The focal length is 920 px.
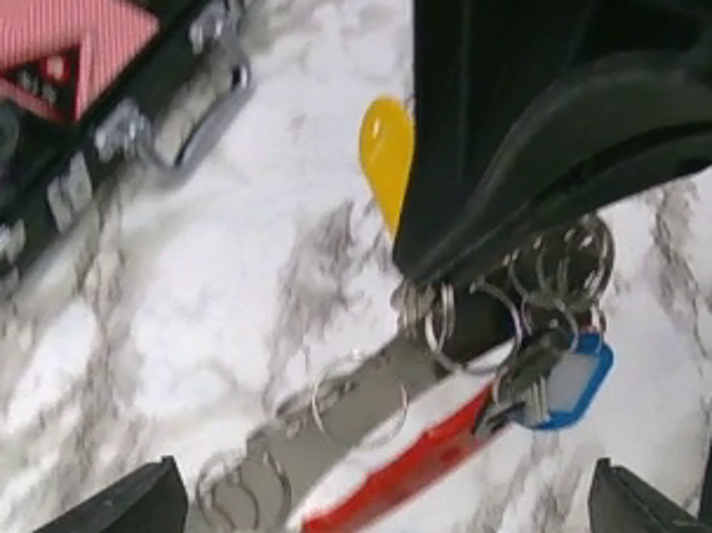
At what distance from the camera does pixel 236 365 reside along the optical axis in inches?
16.63

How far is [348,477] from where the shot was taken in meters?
0.382

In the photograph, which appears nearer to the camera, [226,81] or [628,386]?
[628,386]

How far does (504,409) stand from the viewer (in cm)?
23.5

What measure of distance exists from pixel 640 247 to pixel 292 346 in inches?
7.76

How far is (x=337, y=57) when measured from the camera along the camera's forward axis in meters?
0.574

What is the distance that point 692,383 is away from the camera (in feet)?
1.417

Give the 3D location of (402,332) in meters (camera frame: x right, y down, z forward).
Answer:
(0.012, 0.016, 0.221)

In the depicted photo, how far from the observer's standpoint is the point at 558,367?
0.230 meters

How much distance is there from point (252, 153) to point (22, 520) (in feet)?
0.758

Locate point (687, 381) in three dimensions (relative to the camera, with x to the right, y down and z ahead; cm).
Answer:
(16.1, 5.6, 43.3)

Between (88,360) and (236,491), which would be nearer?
(236,491)

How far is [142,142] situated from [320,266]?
0.355ft

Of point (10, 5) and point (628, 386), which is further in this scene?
point (10, 5)

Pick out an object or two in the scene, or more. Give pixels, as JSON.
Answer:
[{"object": "yellow key", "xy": [384, 158]}]

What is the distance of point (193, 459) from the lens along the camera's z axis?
0.390 meters

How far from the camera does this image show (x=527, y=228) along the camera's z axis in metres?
0.183

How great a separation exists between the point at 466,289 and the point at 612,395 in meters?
0.236
